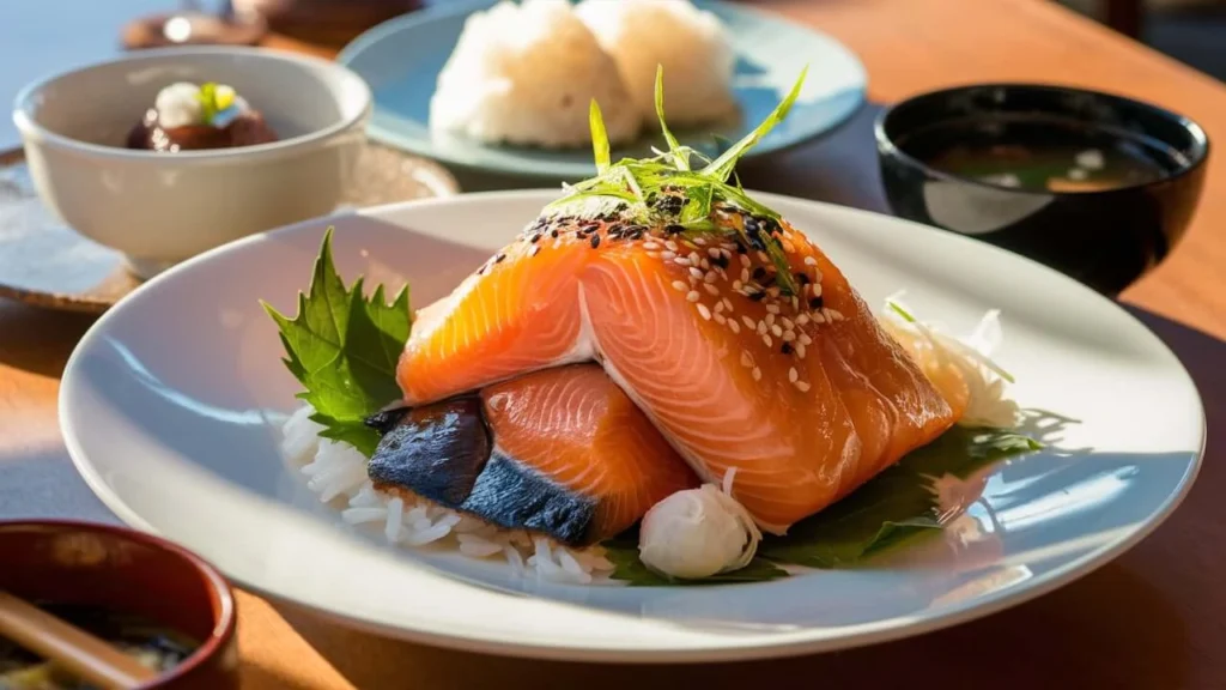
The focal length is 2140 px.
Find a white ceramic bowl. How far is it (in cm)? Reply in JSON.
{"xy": [190, 181], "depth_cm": 65.0}
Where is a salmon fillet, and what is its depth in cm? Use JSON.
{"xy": [697, 347], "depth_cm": 53.0}
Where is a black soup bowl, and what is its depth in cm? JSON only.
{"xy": [1048, 175], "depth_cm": 70.3}
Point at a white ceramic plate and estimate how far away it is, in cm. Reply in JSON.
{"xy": [292, 544], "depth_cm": 48.8}
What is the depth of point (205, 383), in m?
0.567
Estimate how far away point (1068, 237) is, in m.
0.647
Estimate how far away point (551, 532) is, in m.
0.511
